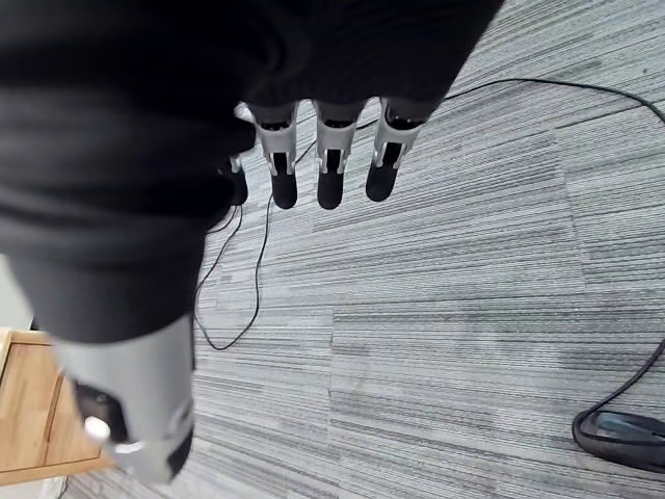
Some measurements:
| foreground pick, the point at (x=310, y=69) vs the point at (x=333, y=217) | The point at (x=310, y=69) |
| foreground pick, the point at (x=351, y=52) vs the point at (x=601, y=382) | The point at (x=351, y=52) |
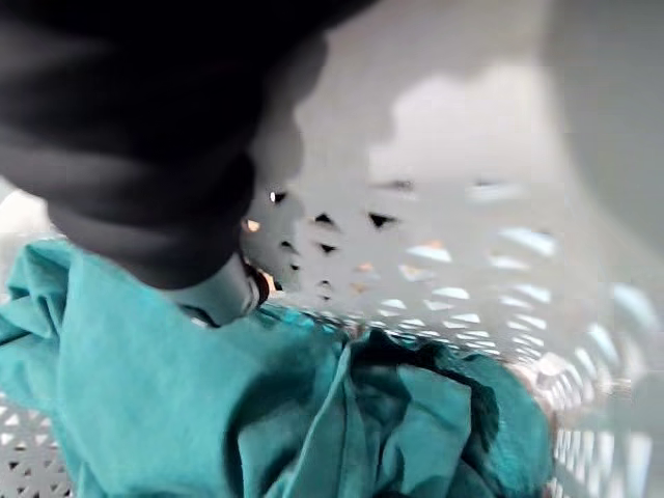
| foreground pick, the point at (x=619, y=61) vs the point at (x=282, y=161) | The point at (x=619, y=61) |
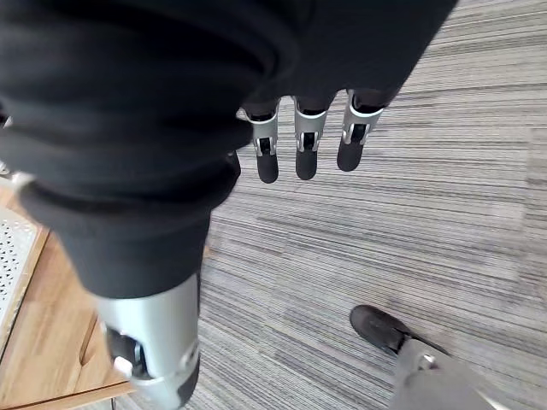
| foreground pick, the point at (x=172, y=388) vs the point at (x=226, y=68) | The point at (x=226, y=68) |
